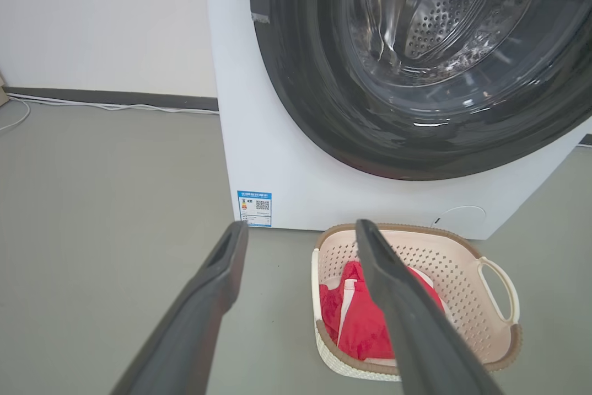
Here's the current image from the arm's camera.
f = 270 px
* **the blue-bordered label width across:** 0.07 meters
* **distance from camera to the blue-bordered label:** 0.58 meters
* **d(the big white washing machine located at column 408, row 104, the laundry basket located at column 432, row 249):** 0.28 meters
